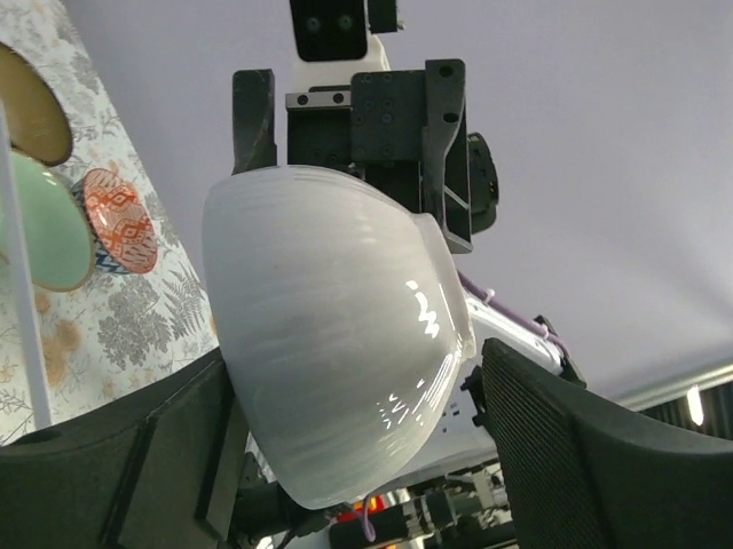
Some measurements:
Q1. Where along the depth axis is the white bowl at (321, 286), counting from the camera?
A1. approx. 112 millimetres

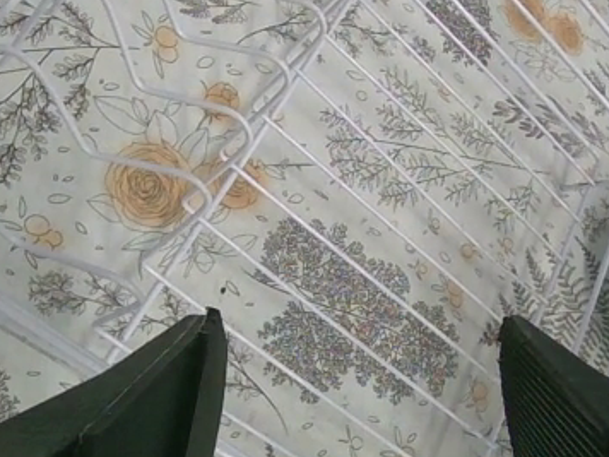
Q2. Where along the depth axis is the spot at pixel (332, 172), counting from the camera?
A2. approx. 384 millimetres

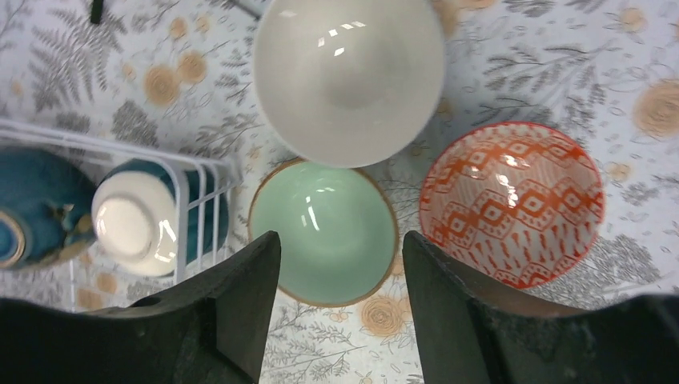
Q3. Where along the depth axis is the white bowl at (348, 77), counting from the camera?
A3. approx. 207 millimetres

